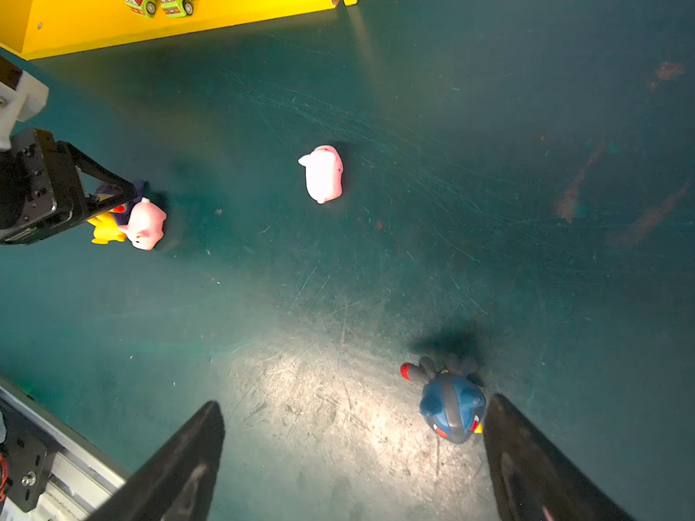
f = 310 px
What's the z-distance of the spot at pixel column 37, row 308 from the camera? [inches]
15.1 in.
What's the z-distance of the blue-hooded figurine @ column 454, row 411 from the camera? [inches]
6.9 in.
What's the z-distance of the spot at pixel column 662, row 172 from the camera? [inches]
7.9 in.
